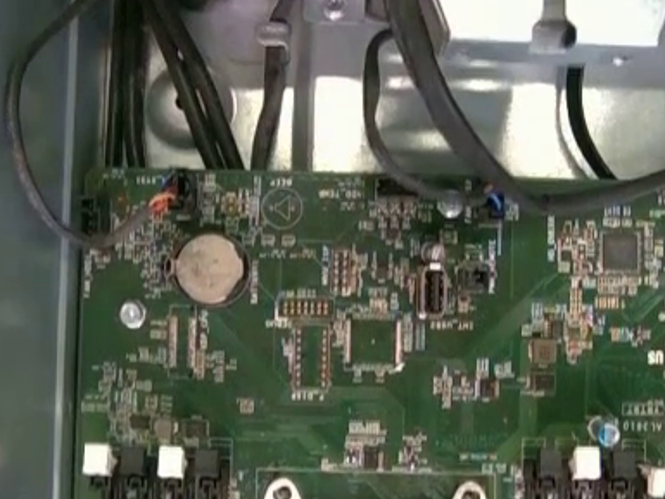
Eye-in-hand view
Guess how far the spot at (135,28) is from the lens. (Unit: meters) Leave out the unit.
0.228
From where the camera is, is the spot at (18,453) the more distant one compared to the spot at (315,47)? Yes or no?
No
What's the z-distance of the spot at (368,480) from the camera? (Unit: meters) Leave out the unit.
0.200
